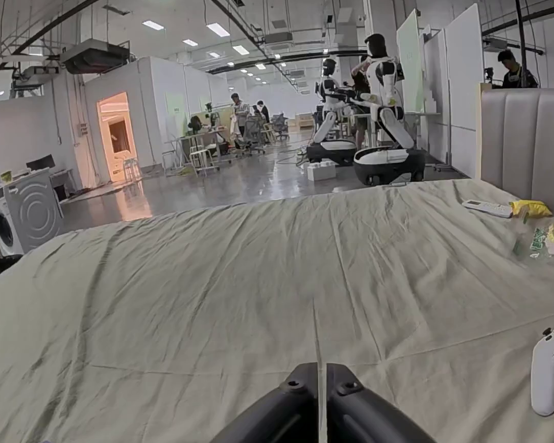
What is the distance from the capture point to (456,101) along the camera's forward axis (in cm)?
264.1

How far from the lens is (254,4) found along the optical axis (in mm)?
6173

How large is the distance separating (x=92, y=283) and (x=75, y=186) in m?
7.353

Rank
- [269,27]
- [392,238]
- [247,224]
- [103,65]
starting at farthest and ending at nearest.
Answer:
[269,27]
[103,65]
[247,224]
[392,238]

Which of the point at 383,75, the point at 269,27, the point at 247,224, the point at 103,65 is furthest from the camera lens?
the point at 269,27

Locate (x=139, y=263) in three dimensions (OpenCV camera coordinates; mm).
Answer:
(-362, 101, 707)

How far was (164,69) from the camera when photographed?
637.1 cm

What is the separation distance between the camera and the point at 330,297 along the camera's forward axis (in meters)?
0.448

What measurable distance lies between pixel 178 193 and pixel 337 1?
5.847 m

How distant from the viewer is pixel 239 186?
13.312 ft

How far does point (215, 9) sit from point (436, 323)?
26.037ft

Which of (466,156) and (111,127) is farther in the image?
(111,127)

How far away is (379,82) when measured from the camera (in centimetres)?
249.1

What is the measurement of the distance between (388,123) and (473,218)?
235.2 centimetres

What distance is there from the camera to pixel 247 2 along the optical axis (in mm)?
6123

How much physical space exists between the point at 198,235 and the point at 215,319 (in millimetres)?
416

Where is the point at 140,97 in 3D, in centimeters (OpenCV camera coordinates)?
(-338.5, -299.3, 625.2)

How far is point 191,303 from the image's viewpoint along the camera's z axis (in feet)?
1.632

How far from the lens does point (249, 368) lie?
13.22 inches

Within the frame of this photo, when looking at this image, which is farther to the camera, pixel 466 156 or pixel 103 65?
pixel 103 65

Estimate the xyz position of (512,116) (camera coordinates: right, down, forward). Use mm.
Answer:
(710, -349, 660)

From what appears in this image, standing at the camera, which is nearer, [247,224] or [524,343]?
[524,343]

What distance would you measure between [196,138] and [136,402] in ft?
20.415
